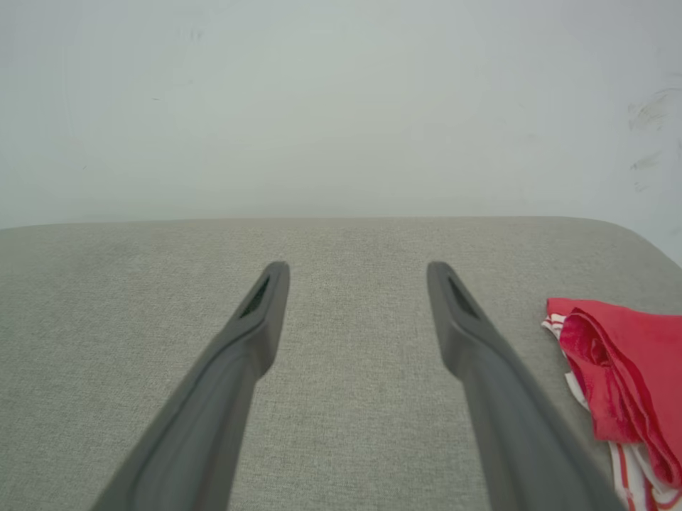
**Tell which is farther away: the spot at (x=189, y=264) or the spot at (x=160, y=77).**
The spot at (x=160, y=77).

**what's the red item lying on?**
It's lying on the grey textured surface.

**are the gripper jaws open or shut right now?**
open

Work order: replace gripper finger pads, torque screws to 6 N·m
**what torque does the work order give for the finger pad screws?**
6 N·m

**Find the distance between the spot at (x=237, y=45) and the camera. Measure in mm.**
Roughly 549 millimetres.

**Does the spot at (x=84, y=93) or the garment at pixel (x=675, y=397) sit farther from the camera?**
The spot at (x=84, y=93).

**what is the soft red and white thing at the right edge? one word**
Cloth

